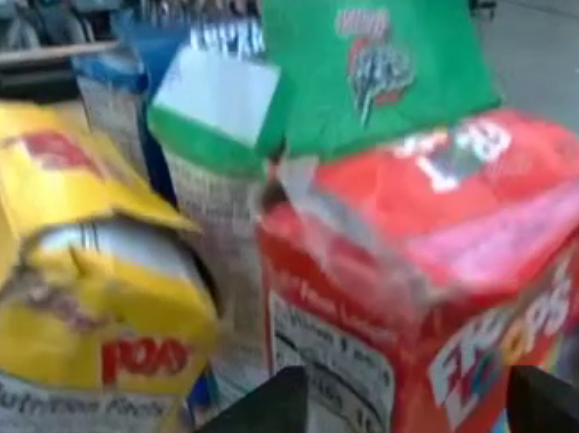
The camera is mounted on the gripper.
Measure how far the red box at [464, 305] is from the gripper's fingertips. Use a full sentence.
The distance separating the red box at [464, 305] from the fingertips is 32 mm.
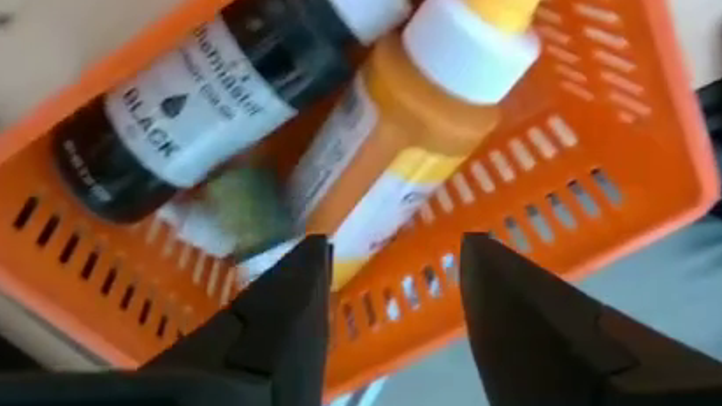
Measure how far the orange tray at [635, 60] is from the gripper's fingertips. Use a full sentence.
The distance separating the orange tray at [635, 60] from the fingertips is 73 mm.
